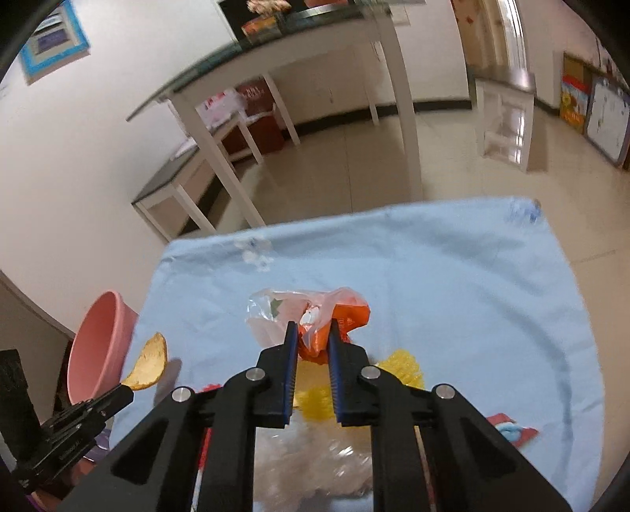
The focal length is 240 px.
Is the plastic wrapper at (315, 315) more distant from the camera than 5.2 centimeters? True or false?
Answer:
True
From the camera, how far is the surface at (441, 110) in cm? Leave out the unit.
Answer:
137.5
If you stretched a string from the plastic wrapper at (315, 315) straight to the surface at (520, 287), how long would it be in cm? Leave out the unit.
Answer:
16.6
